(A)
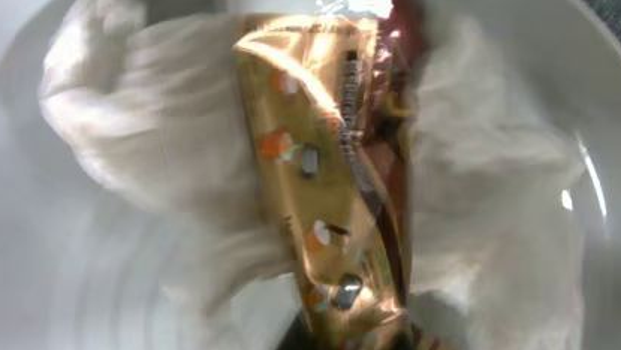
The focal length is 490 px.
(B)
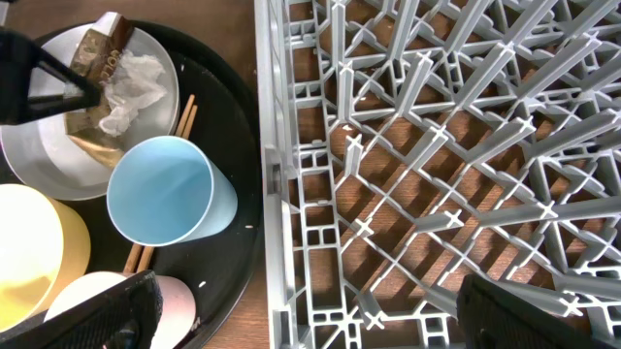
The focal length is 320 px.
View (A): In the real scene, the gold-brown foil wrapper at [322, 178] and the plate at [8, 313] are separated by 7.6 cm, point to point.
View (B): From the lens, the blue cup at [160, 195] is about 26.4 cm away.
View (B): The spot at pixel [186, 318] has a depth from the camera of 26.0 cm.
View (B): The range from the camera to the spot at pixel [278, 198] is 19.4 cm.
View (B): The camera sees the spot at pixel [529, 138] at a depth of 26.8 cm.
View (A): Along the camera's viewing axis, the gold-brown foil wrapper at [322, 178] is 8.5 cm out.
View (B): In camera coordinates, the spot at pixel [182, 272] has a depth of 28.5 cm.
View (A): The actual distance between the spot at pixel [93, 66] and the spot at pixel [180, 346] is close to 6.6 cm.
